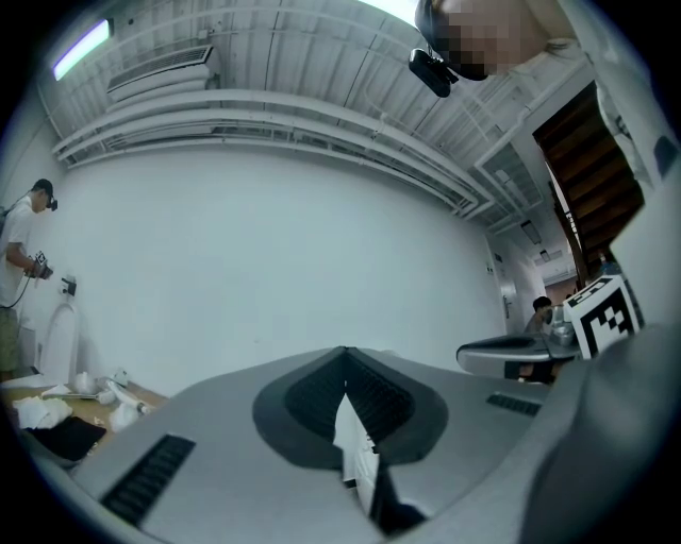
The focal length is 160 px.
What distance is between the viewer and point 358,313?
3.168ft

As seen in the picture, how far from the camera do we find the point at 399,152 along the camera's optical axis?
1.189 m

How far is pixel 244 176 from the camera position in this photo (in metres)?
1.012

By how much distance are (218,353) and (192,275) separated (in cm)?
45.1

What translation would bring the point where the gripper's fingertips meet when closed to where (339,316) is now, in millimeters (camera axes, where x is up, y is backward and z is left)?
(-213, -815, 22)

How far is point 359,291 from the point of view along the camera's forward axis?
3.339ft

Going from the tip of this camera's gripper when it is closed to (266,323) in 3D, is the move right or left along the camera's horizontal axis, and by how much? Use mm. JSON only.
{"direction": "left", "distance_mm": 407}

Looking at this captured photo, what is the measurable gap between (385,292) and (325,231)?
0.597m

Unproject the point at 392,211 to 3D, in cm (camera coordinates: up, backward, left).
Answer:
(54.6, -139.6, -45.8)

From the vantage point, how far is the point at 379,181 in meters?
1.506

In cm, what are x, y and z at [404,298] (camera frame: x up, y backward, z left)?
(-19.9, -112.4, -45.7)

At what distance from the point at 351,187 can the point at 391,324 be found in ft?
3.835

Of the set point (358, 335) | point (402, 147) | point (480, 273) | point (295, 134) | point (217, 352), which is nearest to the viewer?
point (217, 352)

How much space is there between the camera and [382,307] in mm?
1036

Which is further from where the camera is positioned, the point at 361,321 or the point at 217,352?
the point at 361,321

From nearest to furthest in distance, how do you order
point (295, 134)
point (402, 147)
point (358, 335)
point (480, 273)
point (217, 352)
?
point (217, 352)
point (358, 335)
point (295, 134)
point (402, 147)
point (480, 273)

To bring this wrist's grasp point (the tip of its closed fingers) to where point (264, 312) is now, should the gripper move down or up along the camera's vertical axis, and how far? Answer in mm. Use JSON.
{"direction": "down", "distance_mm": 170}

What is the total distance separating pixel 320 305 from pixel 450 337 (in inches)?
44.77

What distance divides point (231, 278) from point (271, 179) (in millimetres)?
817

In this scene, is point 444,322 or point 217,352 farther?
point 444,322

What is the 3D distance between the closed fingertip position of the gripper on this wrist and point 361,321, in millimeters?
891

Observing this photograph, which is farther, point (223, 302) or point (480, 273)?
point (480, 273)

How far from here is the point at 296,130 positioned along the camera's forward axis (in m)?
1.040

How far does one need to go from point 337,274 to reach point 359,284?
0.504 feet

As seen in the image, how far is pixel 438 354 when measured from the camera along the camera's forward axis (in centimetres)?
106.8

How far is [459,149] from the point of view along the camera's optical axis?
4.271 feet

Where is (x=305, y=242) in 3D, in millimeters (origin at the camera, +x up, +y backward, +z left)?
(182, -1006, 233)
